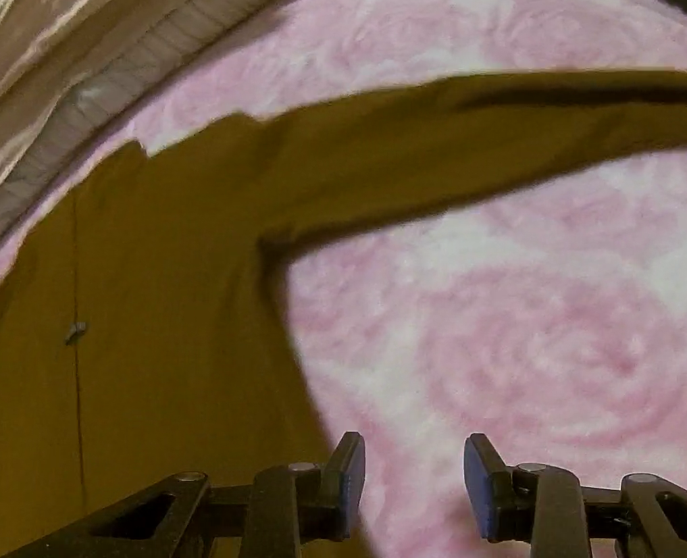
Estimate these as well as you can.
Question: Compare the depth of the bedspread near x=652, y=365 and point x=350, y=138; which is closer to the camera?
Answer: The bedspread near x=652, y=365.

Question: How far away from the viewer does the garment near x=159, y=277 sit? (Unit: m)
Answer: About 0.376 m.

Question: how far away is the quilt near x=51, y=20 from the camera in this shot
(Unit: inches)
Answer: About 16.6 in.

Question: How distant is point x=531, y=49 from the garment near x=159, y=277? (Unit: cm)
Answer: About 33.1 cm.

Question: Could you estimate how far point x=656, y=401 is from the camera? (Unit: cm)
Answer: About 19.5 cm.

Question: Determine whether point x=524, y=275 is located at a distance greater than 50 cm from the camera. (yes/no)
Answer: No.

